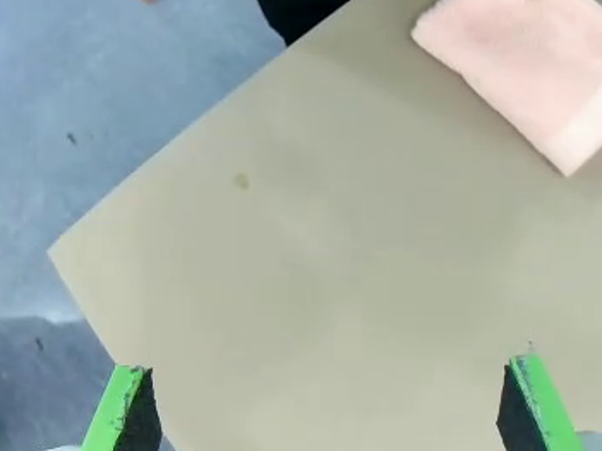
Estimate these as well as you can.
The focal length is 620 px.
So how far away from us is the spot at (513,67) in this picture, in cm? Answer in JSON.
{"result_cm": 65.6}
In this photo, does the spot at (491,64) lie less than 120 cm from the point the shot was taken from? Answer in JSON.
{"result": true}
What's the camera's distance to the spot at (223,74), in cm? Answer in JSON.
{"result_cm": 175.7}
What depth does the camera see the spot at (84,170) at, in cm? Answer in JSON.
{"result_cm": 178.2}
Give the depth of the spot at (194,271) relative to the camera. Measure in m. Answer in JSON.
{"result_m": 0.733}
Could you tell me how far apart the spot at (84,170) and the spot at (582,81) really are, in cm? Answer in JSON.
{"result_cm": 149.6}
